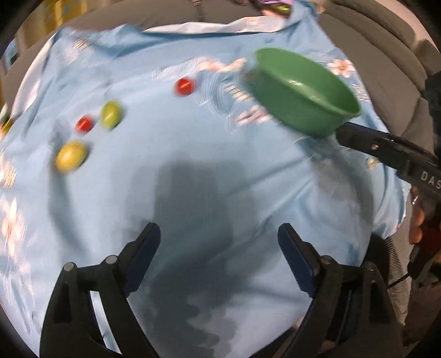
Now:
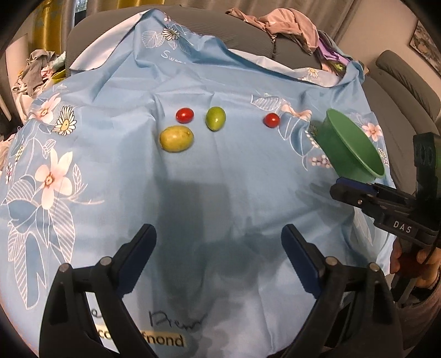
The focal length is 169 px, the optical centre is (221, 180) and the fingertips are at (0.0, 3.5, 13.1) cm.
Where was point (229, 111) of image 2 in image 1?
[131, 98]
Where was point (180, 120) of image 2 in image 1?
[79, 132]
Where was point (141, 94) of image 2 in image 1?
[46, 125]
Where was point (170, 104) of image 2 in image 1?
[73, 119]
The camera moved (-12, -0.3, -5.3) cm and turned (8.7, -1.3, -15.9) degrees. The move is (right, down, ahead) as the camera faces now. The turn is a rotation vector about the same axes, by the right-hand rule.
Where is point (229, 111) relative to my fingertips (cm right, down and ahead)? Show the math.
Same point in image 1: (131, 98)
Lens distortion: too large to triangulate
Depth ≈ 30.3 cm
Right of the camera ≈ 1.6 cm
Down from the camera ≈ -13.0 cm
From the fingertips = (right, down, depth) - fingertips = (1.6, -13.0, 30.3) - (0.0, 3.5, 13.1) = (1.6, -16.5, 17.2) cm
Is that point where the fingertips would close? no
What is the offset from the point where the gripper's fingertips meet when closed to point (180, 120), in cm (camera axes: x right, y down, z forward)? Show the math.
Same point in image 1: (79, 132)
Lens distortion: too large to triangulate
Depth ≈ 25.2 cm
Right of the camera ≈ -6.4 cm
Down from the camera ≈ -9.5 cm
From the fingertips = (right, down, depth) - fingertips = (-6.4, -9.5, 25.2) - (0.0, 3.5, 13.1) = (-6.4, -13.0, 12.1) cm
Is that point where the fingertips would close? no
